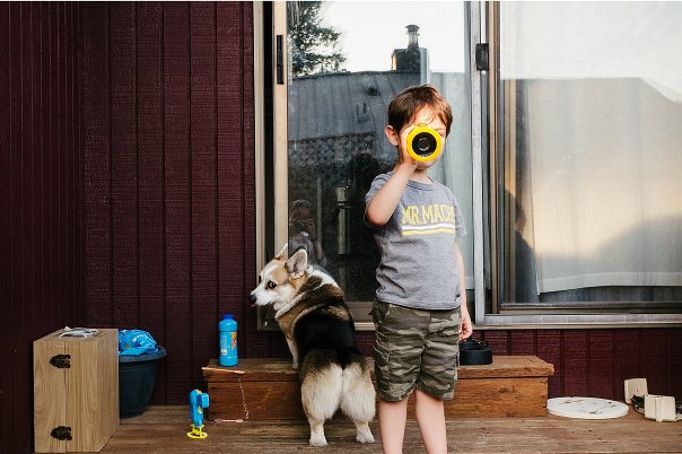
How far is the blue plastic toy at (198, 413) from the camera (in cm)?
366.8
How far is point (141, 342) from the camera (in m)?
4.020
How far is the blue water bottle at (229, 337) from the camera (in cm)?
407.4
